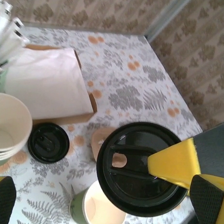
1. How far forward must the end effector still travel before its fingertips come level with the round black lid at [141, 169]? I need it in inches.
2.5 in.
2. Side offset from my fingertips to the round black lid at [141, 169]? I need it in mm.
Right 37 mm.
